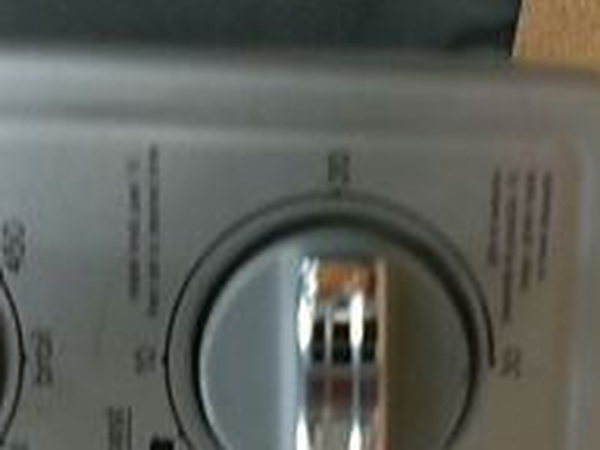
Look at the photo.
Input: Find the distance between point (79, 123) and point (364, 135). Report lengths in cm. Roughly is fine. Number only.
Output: 4
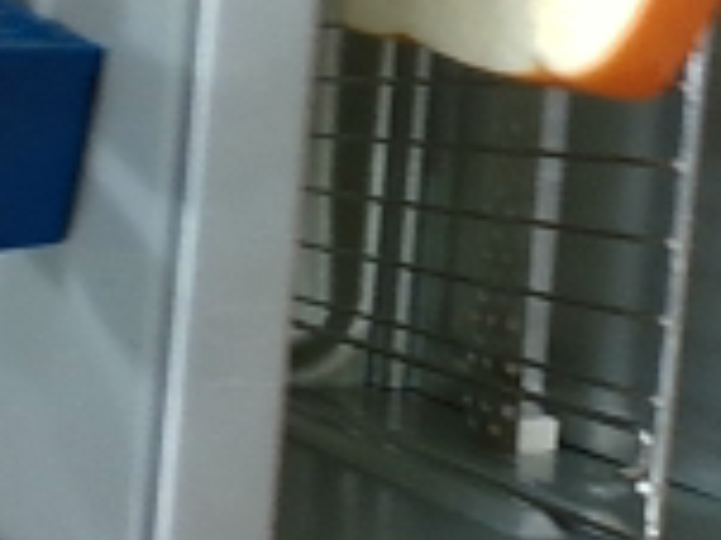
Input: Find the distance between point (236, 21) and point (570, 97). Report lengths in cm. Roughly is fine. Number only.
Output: 18
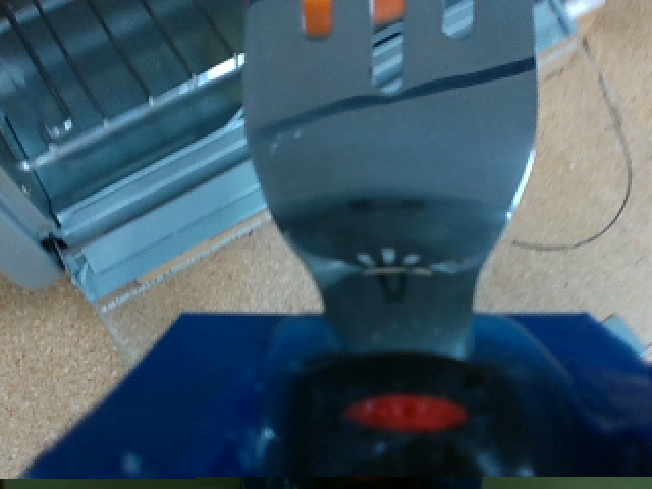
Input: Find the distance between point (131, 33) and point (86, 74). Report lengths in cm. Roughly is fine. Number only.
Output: 2
